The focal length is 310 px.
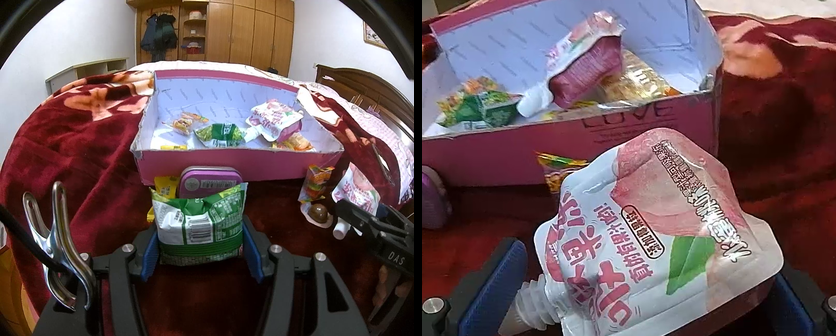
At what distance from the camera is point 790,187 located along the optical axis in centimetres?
14.7

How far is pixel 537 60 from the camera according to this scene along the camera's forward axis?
12.01 inches

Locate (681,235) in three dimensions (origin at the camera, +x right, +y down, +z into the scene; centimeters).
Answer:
(1.5, 1.9, 8.7)

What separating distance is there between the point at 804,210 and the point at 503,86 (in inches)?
11.62

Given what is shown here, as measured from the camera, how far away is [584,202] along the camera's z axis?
10.7 cm

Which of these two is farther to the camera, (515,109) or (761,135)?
(515,109)

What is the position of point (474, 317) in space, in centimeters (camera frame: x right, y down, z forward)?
(-4.3, 4.2, 7.2)

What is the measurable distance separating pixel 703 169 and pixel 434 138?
15.7 centimetres

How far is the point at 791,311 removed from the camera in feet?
0.244

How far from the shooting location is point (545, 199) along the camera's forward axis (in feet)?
0.621

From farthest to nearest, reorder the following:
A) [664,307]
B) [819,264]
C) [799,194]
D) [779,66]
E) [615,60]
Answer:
1. [779,66]
2. [615,60]
3. [799,194]
4. [819,264]
5. [664,307]

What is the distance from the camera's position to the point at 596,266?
0.297 feet

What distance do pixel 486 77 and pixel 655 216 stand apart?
271 mm

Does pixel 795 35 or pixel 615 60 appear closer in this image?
pixel 615 60

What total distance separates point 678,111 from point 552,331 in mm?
116

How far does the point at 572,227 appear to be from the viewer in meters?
0.103

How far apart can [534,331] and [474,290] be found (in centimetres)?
5.8

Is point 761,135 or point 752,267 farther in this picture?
point 761,135

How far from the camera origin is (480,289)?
8.1 centimetres

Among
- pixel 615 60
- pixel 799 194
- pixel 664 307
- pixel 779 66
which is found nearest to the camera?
pixel 664 307

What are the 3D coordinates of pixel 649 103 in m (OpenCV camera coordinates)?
(0.009, -0.029, 0.141)

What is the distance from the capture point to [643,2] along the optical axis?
0.817 feet

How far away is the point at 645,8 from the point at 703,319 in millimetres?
255
